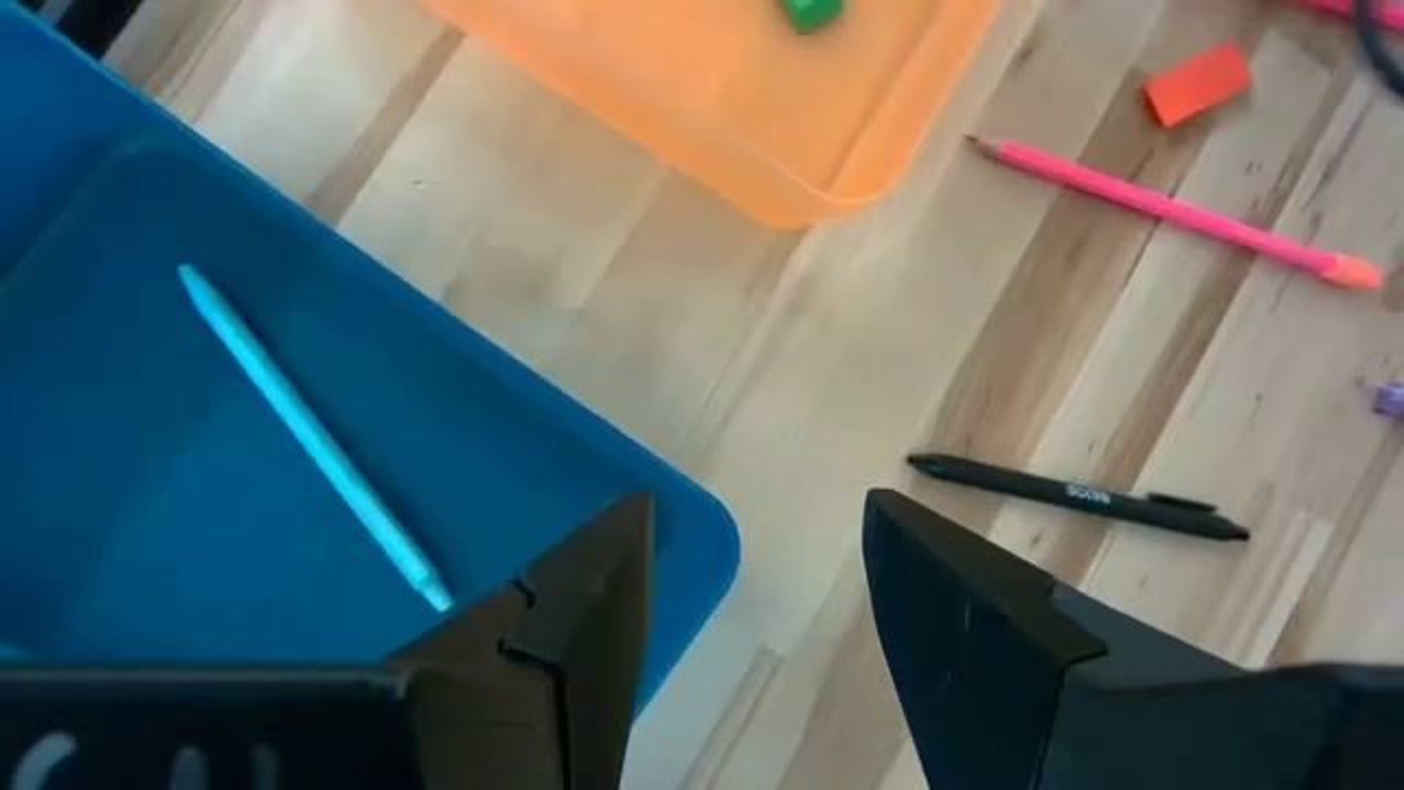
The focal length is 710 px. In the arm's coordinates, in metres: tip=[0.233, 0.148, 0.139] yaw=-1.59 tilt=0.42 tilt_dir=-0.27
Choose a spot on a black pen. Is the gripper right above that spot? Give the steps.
Black pen: at (1163, 512)
Where the gripper would land: (709, 487)
Error right in the picture ≈ 0.189 m
Error up in the picture ≈ -0.015 m
Picture right, in the arm's axes = (cos(yaw), sin(yaw)) = (cos(-1.59), sin(-1.59)) = (-0.019, -1.000)
Picture up, in the arm's axes = (-sin(yaw), cos(yaw)) = (1.000, -0.019)
Move = error right × picture right + error up × picture up = 0.189 × (-0.019, -1.000) + (-0.015) × (1.000, -0.019) = (-0.019, -0.189) m
New position = tip + move = (0.233, 0.148) + (-0.019, -0.189) = (0.214, -0.041) m
Length of the move = √((-0.019)² + (-0.189)²) = 0.190 m
Lined up (within 0.02 m)? 0.190 ≥ 0.02, so no
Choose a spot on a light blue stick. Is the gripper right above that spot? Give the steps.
Light blue stick: at (216, 310)
Where the gripper would land: (709, 487)
Error right in the picture ≈ -0.163 m
Error up in the picture ≈ 0.057 m
Picture right, in the arm's axes = (cos(yaw), sin(yaw)) = (cos(-1.59), sin(-1.59)) = (-0.019, -1.000)
Picture up, in the arm's axes = (-sin(yaw), cos(yaw)) = (1.000, -0.019)
Move = error right × picture right + error up × picture up = -0.163 × (-0.019, -1.000) + 0.057 × (1.000, -0.019) = (0.060, 0.162) m
New position = tip + move = (0.233, 0.148) + (0.060, 0.162) = (0.293, 0.310) m
Length of the move = √(0.060² + 0.162²) = 0.173 m
Lined up (within 0.02 m)? 0.173 ≥ 0.02, so no
